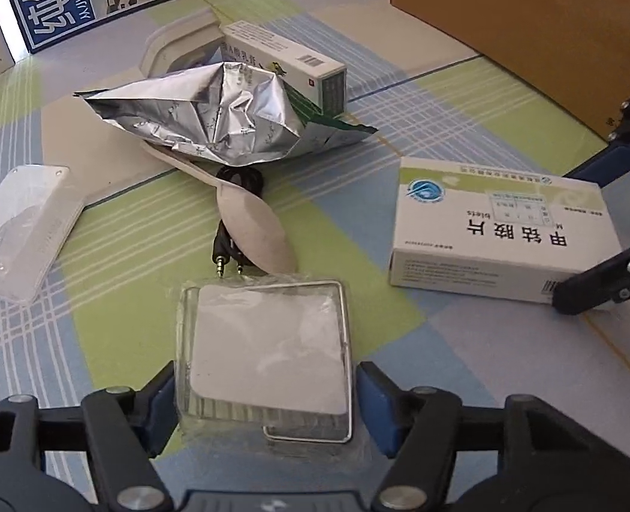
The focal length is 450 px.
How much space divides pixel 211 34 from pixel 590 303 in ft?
1.03

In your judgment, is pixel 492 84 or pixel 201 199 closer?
pixel 201 199

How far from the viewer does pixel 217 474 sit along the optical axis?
0.16 m

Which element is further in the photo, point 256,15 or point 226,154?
point 256,15

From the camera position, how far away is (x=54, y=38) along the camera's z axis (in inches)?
17.18

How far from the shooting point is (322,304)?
0.15m

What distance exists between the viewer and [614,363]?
177 millimetres

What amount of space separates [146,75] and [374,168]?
19.5cm

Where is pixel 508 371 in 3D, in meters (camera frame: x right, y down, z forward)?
(0.086, 0.050, 0.181)

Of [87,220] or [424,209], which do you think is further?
[87,220]

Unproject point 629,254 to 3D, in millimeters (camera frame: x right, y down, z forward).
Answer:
(130, -1, 151)

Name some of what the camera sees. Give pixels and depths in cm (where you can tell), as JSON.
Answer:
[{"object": "clear plastic case", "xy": [21, 234]}, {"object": "black audio cable", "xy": [229, 252]}, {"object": "open cardboard box", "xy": [551, 6], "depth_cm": 26.8}]

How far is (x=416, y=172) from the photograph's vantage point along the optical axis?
225mm

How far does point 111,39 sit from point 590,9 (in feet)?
1.55

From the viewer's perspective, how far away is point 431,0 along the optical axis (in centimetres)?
38.6

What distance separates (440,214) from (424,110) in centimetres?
13.9

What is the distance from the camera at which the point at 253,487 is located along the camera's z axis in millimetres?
154

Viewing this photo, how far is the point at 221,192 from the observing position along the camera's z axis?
0.736 ft
